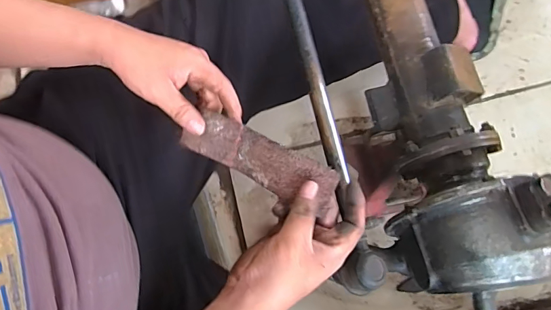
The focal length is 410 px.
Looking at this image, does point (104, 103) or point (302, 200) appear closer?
point (302, 200)

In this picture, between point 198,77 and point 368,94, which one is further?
point 368,94

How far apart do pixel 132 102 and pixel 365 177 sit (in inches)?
16.07

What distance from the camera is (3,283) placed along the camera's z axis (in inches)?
10.45

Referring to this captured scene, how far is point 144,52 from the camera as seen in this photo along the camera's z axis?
0.42 meters

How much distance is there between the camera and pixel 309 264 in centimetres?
37.1

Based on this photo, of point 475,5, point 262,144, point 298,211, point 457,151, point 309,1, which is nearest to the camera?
point 298,211

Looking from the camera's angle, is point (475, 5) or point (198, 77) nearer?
point (198, 77)

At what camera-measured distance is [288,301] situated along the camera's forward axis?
1.227 ft

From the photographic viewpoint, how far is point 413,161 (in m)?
0.49

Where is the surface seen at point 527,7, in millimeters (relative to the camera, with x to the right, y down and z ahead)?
(524, -307, 855)

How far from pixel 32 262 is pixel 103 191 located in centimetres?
11.3

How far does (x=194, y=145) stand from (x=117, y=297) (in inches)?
6.59

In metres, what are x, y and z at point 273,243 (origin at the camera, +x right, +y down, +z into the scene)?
(-0.002, 0.081, 0.376)

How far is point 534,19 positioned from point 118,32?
83.0 centimetres

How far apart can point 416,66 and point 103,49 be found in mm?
365

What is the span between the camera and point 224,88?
431 mm

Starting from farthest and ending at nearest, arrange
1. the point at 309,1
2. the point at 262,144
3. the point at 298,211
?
the point at 309,1 > the point at 262,144 > the point at 298,211

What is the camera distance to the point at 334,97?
86.0 cm

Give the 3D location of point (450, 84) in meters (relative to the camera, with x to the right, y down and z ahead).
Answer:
(0.206, -0.083, 0.484)

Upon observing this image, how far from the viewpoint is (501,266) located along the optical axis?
408 mm

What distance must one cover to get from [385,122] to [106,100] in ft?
1.23

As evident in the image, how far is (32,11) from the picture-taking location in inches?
15.66
